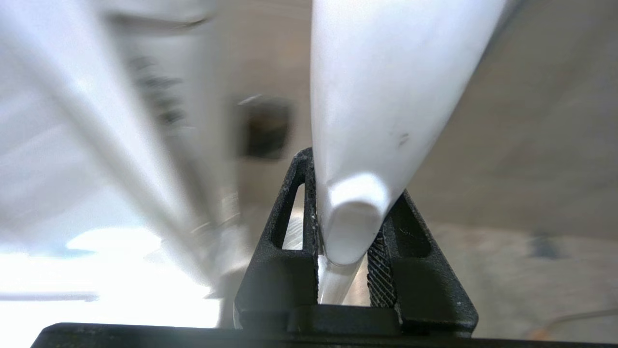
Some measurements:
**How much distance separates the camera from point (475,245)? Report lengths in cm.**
92.6

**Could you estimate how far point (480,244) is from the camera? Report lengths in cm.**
93.1

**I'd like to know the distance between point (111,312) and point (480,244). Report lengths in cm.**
94.5

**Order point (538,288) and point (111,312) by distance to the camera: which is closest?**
point (111,312)

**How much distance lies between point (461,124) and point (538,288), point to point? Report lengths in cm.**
63.1

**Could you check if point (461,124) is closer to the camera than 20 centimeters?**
No

